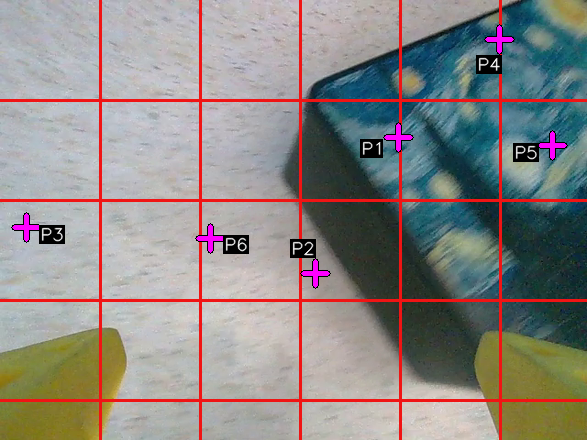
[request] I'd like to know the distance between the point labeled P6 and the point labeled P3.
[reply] 10.5 cm
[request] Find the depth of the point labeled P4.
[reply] 22.0 cm
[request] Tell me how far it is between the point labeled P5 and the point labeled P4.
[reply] 7.5 cm
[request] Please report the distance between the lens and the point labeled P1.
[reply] 17.7 cm
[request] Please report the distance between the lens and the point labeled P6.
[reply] 22.6 cm
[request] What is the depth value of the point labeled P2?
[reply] 23.3 cm
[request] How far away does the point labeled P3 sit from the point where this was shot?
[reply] 20.5 cm
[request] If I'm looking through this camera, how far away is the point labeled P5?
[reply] 19.8 cm
